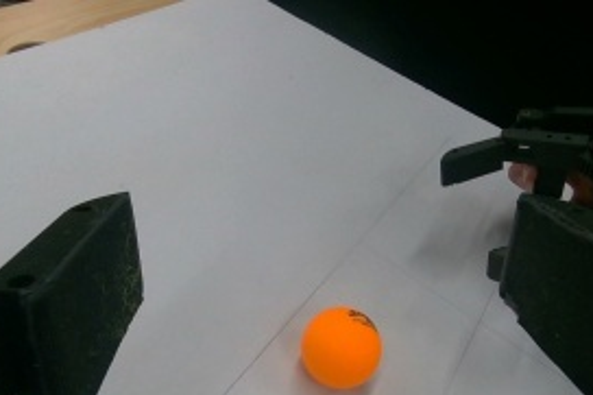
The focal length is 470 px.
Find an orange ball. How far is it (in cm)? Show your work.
Pixel: (341, 341)
Edges: (341, 306), (341, 387)
Span in the image = 387 - 306 = 81 px
Real span ~ 3.8 cm
Distance = focal length * real span / span in the image = 470 * 3.8 / 81 = 22.0 cm
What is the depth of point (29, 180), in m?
0.287
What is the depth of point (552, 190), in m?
0.301
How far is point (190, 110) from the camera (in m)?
0.373
